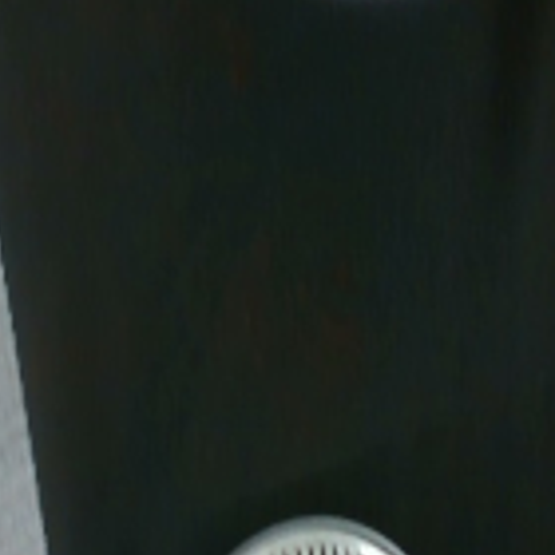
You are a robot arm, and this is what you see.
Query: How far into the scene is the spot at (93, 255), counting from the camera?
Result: 18.2 inches.
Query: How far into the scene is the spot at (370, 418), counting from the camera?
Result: 18.7 inches.
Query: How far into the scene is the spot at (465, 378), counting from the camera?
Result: 18.9 inches.
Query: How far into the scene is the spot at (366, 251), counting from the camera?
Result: 18.7 inches.
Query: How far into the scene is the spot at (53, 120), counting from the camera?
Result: 18.1 inches.
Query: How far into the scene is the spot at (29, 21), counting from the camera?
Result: 18.0 inches.
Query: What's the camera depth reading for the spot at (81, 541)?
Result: 18.3 inches.
